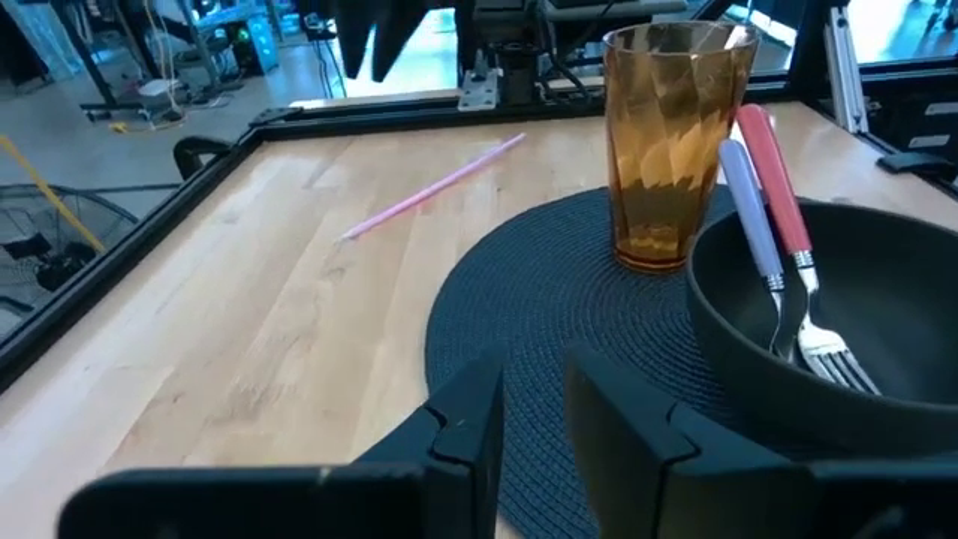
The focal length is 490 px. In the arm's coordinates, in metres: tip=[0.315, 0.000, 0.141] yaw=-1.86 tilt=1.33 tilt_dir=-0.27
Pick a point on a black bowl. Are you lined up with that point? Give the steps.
Black bowl: pixel (838, 300)
Going straight down, the gripper lands: below the image
Offset right in the image ~ 0.192 m
Offset up in the image ~ 0.148 m
Image right, in the arm's axes = (cos(yaw), sin(yaw)) = (cos(-1.86), sin(-1.86)) = (-0.285, -0.958)
Image up, in the arm's axes = (-sin(yaw), cos(yaw)) = (0.958, -0.285)
Move = offset right * image right + offset up * image up = 0.192 * (-0.285, -0.958) + 0.148 * (0.958, -0.285) = (0.087, -0.226) m
Goal = tip + move = (0.315, 0.000) + (0.087, -0.226) = (0.402, -0.226) m
Distance to move = sqrt(0.087**2 + (-0.226)**2) = 0.242 m
Lined up (within 0.02 m)? 0.242 >= 0.02, so no
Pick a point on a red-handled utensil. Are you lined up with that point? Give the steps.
Red-handled utensil: pixel (771, 165)
Going straight down, the gripper lands: below the image
Offset right in the image ~ 0.155 m
Offset up in the image ~ 0.188 m
Image right, in the arm's axes = (cos(yaw), sin(yaw)) = (cos(-1.86), sin(-1.86)) = (-0.285, -0.958)
Image up, in the arm's axes = (-sin(yaw), cos(yaw)) = (0.958, -0.285)
Move = offset right * image right + offset up * image up = 0.155 * (-0.285, -0.958) + 0.188 * (0.958, -0.285) = (0.136, -0.202) m
Goal = tip + move = (0.315, 0.000) + (0.136, -0.202) = (0.451, -0.202) m
Distance to move = sqrt(0.136**2 + (-0.202)**2) = 0.244 m
Lined up (within 0.02 m)? 0.244 >= 0.02, so no
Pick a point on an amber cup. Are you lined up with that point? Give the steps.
Amber cup: pixel (669, 142)
Going straight down, the gripper lands: below the image
Offset right in the image ~ 0.105 m
Offset up in the image ~ 0.219 m
Image right, in the arm's axes = (cos(yaw), sin(yaw)) = (cos(-1.86), sin(-1.86)) = (-0.285, -0.958)
Image up, in the arm's axes = (-sin(yaw), cos(yaw)) = (0.958, -0.285)
Move = offset right * image right + offset up * image up = 0.105 * (-0.285, -0.958) + 0.219 * (0.958, -0.285) = (0.180, -0.163) m
Goal = tip + move = (0.315, 0.000) + (0.180, -0.163) = (0.495, -0.163) m
Distance to move = sqrt(0.180**2 + (-0.163)**2) = 0.243 m
Lined up (within 0.02 m)? 0.243 >= 0.02, so no
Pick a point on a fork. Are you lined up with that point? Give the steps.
Fork: pixel (810, 330)
Going straight down, the gripper lands: below the image
Offset right in the image ~ 0.162 m
Offset up in the image ~ 0.123 m
Image right, in the arm's axes = (cos(yaw), sin(yaw)) = (cos(-1.86), sin(-1.86)) = (-0.285, -0.958)
Image up, in the arm's axes = (-sin(yaw), cos(yaw)) = (0.958, -0.285)
Move = offset right * image right + offset up * image up = 0.162 * (-0.285, -0.958) + 0.123 * (0.958, -0.285) = (0.072, -0.190) m
Goal = tip + move = (0.315, 0.000) + (0.072, -0.190) = (0.387, -0.190) m
Distance to move = sqrt(0.072**2 + (-0.190)**2) = 0.203 m
Lined up (within 0.02 m)? 0.203 >= 0.02, so no
